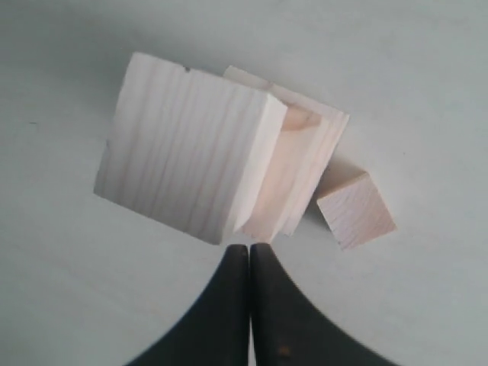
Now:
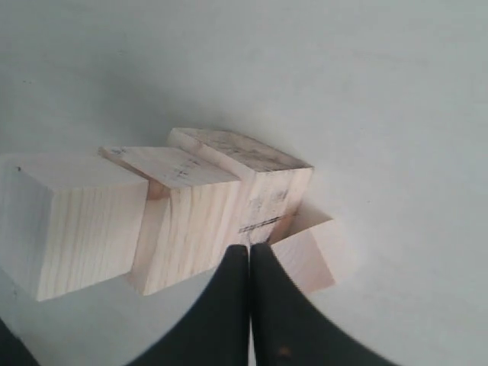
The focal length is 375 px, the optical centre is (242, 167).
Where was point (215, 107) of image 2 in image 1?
[225, 56]
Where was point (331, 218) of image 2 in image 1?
[364, 171]
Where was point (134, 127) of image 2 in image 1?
[105, 79]
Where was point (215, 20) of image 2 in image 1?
out of view
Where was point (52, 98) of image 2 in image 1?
out of view
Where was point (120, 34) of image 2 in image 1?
out of view
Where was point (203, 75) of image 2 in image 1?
[209, 19]
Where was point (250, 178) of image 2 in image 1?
[337, 119]
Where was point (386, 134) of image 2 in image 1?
[424, 85]
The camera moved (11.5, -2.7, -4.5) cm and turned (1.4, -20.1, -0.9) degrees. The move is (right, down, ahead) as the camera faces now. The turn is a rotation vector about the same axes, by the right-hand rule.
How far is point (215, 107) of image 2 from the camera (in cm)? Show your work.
Match in image 1: (225, 56)
Lens distortion: small
Without the rotation = (225, 56) rotated by (-1.4, 20.1, 0.9) degrees = (362, 62)
Parallax in x = 362 - 215 = 147 px
Pixels from centre = 362 - 242 = 120 px
Depth = (focal length * move right - pixels from centre * move ahead) / parallax = (375 * 11.5 - 120 * (-4.5)) / 147 = (4312.5 - (-540)) / 147 = 4852.5 / 147 = 33.0 cm
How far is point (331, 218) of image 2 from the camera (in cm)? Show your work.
Match in image 1: (364, 171)
Lens distortion: small
Without the rotation = (364, 171) rotated by (-1.4, 20.1, 0.9) degrees = (536, 186)
Parallax in x = 536 - 331 = 205 px
Pixels from centre = 536 - 242 = 294 px
Depth = (focal length * move right - pixels from centre * move ahead) / parallax = (375 * 11.5 - 294 * (-4.5)) / 205 = (4312.5 - (-1323)) / 205 = 5635.5 / 205 = 27.5 cm
